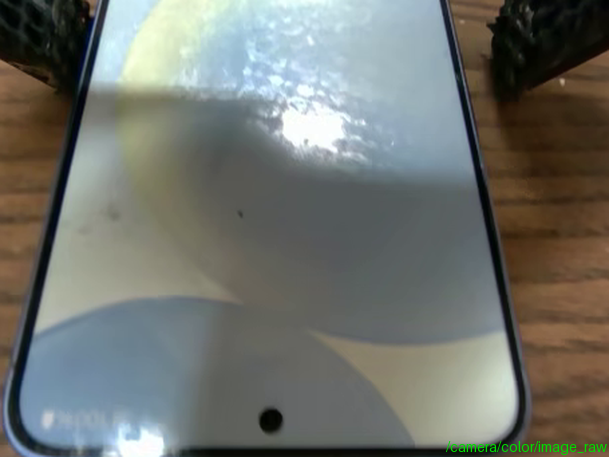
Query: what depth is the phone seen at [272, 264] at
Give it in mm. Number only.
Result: 75
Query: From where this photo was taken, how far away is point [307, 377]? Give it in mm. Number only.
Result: 68
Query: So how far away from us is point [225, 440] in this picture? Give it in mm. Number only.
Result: 64
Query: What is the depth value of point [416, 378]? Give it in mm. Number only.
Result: 69
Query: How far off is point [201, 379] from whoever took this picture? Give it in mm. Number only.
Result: 67
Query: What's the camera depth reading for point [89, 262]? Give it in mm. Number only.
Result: 74
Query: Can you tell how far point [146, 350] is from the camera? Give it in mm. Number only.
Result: 69
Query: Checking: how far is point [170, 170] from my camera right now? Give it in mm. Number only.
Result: 82
